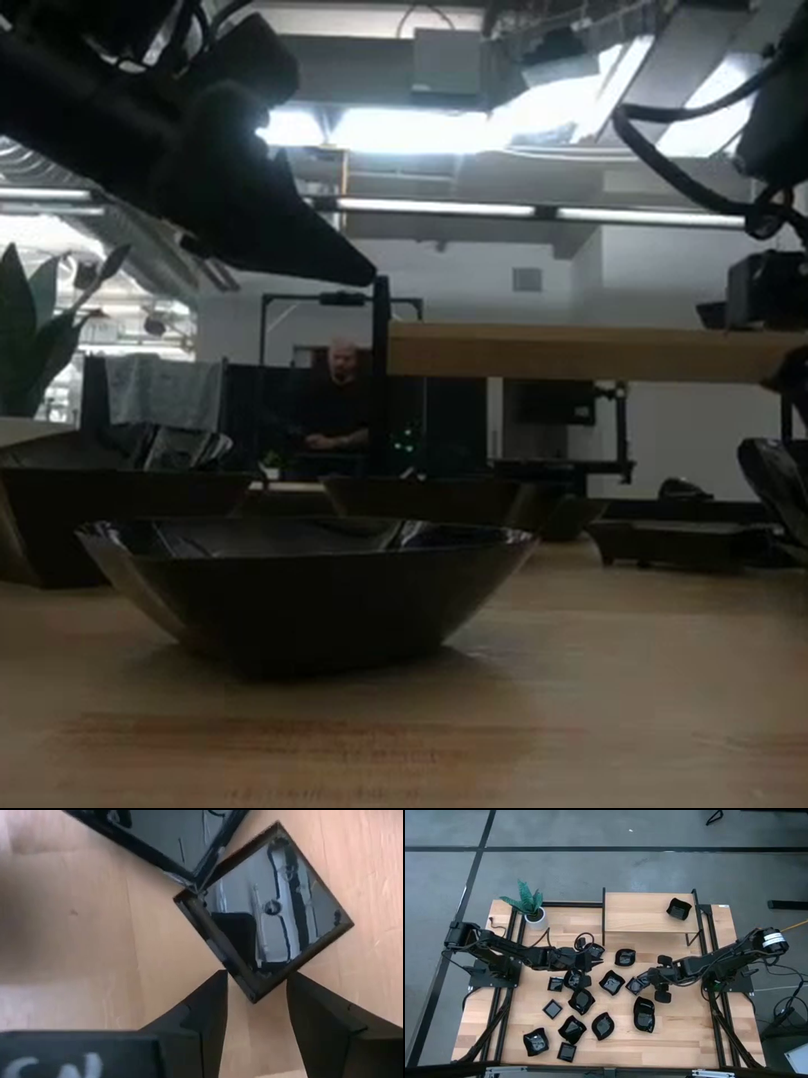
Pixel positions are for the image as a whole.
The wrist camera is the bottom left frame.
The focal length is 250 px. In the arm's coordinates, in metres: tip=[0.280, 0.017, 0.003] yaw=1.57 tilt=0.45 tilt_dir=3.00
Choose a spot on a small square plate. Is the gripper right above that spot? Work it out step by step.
Small square plate: pixel (265, 924)
Going straight down, the gripper lands at: (253, 987)
Error right in the image ≈ 0.006 m
Error up in the image ≈ 0.030 m
Image right, in the arm's axes = (cos(yaw), sin(yaw)) = (cos(1.57), sin(1.57)) = (0.001, 1.000)
Image up, in the arm's axes = (-sin(yaw), cos(yaw)) = (-1.000, 0.001)
Move = error right × image right + error up × image up = 0.006 × (0.001, 1.000) + 0.030 × (-1.000, 0.001) = (-0.030, 0.006) m
Target = tip + move = (0.280, 0.017) + (-0.030, 0.006) = (0.250, 0.023) m
Length of the move = √((-0.030)² + 0.006²) = 0.031 m
Lined up (within 0.02 m)? 0.031 ≥ 0.02, so no
